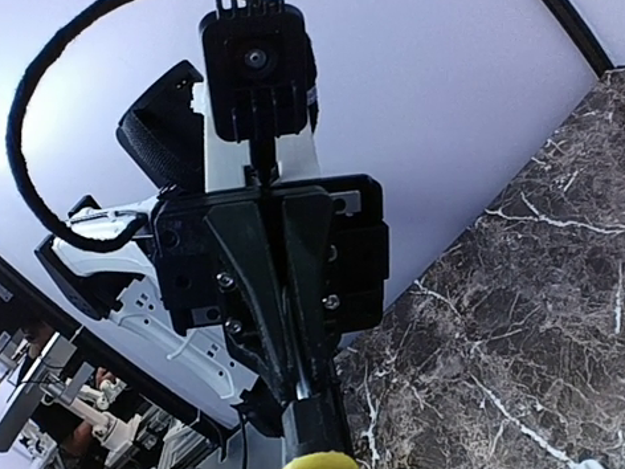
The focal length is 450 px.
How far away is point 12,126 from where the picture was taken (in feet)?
0.456

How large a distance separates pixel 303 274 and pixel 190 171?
0.129m

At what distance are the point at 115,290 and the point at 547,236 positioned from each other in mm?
532

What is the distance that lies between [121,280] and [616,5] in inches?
31.96

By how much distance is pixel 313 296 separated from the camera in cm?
13.6

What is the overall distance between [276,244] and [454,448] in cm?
37.0

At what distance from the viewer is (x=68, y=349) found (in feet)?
2.782

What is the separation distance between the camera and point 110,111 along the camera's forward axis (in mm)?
650

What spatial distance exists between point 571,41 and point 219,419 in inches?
38.23

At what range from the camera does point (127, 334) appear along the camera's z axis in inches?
29.78

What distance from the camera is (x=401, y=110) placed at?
691 mm

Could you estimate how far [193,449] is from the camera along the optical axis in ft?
2.950

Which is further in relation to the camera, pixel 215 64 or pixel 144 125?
pixel 144 125

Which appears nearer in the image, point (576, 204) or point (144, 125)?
point (144, 125)

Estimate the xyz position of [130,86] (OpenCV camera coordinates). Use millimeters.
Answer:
(-280, -232, 642)

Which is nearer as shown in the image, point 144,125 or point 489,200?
point 144,125

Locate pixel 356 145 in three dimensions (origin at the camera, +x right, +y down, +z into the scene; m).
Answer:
(0.069, -0.140, 0.700)

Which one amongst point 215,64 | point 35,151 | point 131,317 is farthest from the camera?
point 35,151

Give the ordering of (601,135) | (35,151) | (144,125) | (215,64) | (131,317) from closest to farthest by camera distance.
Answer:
(215,64)
(144,125)
(131,317)
(601,135)
(35,151)

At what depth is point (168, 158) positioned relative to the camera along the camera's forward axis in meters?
0.242

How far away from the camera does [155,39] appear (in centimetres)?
62.6

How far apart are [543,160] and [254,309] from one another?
64.8 cm

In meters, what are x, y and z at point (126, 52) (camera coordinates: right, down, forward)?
(-0.285, -0.286, 0.626)
